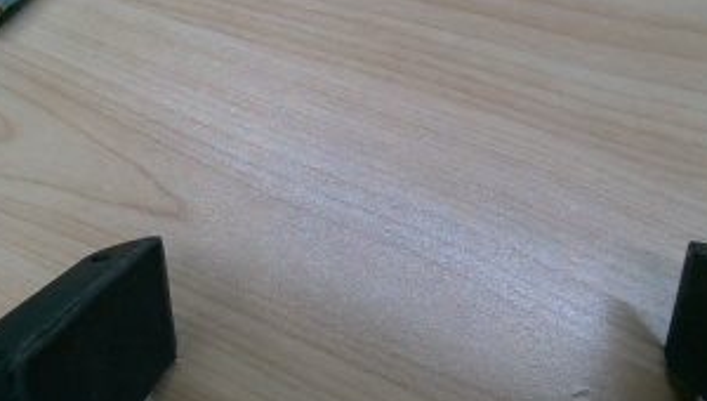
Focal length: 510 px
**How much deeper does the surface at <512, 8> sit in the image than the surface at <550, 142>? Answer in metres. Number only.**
0.022

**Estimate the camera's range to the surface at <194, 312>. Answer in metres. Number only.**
0.099

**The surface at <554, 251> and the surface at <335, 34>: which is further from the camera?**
surface at <335, 34>

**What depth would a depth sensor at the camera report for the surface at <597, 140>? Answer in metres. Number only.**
0.116

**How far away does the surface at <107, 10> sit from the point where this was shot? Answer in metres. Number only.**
0.141

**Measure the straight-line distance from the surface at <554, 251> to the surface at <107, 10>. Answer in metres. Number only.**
0.129

